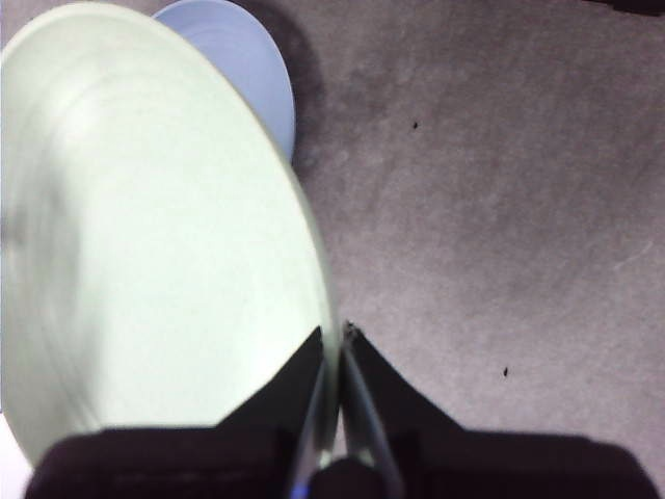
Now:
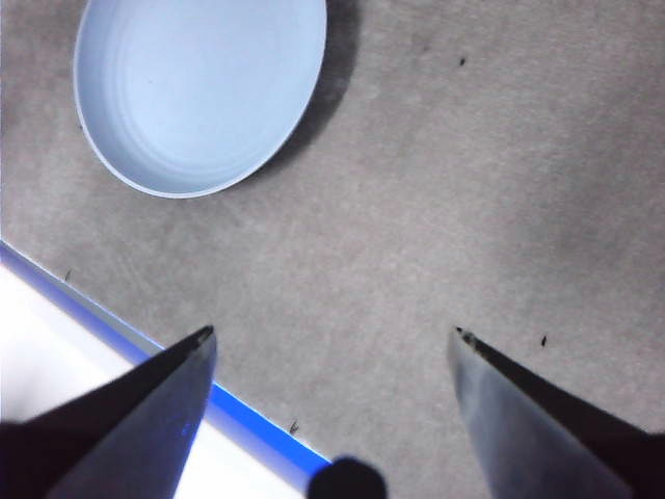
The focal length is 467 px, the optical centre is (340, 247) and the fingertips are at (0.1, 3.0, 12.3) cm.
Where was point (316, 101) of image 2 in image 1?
[297, 166]
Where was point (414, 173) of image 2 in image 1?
[383, 225]
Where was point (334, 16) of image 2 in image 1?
[303, 90]
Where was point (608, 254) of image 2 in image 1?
[555, 293]
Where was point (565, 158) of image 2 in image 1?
[509, 208]
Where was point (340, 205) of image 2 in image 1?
[325, 256]
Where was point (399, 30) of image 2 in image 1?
[359, 100]
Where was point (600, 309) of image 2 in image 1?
[551, 342]
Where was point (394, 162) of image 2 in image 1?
[366, 217]
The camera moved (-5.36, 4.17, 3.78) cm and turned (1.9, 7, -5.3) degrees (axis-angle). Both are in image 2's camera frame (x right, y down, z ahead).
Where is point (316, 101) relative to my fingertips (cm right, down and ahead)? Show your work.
Match in image 1: (297, 166)
Lens distortion: small
Without the rotation = (297, 166) rotated by (-1.9, -7, 5.3) degrees = (246, 174)
Parallax in y = 174 - 101 = 73 px
Pixels from centre = 174 - 247 = -73 px
Depth = (focal length * move down - pixels from centre * move ahead) / parallax = (467 * 4.17 - (-73) * 3.78) / 73 = (1947.39 - (-275.94)) / 73 = 2223.33 / 73 = 30.5 cm
Right of the camera = (x - centre x) * depth / focal length = (316 - 340) * 30.5 / 467 = -1.6 cm
Down from the camera = (y - centre y) * depth / focal length = (101 - 247) * 30.5 / 467 = -9.5 cm
From the fingertips = (right, down, depth) - fingertips = (-1.6, -9.5, 30.5) - (0.1, 3.0, 12.3) = (-1.7, -12.5, 18.2) cm
Between the fingers? no
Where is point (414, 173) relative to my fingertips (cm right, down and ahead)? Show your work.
Match in image 1: (383, 225)
Lens distortion: small
Without the rotation = (383, 225) rotated by (-1.9, -7, 5.3) degrees = (327, 242)
Parallax in x = 327 - 414 = -87 px
Pixels from centre = 327 - 340 = -13 px
Depth = (focal length * move right - pixels from centre * move ahead) / parallax = (467 * (-5.36) - (-13) * 3.78) / (-87) = (-2503.12 - (-49.14)) / (-87) = -2453.98 / (-87) = 28.2 cm
Right of the camera = (x - centre x) * depth / focal length = (414 - 340) * 28.2 / 467 = 4.5 cm
Down from the camera = (y - centre y) * depth / focal length = (173 - 247) * 28.2 / 467 = -4.5 cm
From the fingertips = (right, down, depth) - fingertips = (4.5, -4.5, 28.2) - (0.1, 3.0, 12.3) = (4.4, -7.5, 15.9) cm
Between the fingers? no
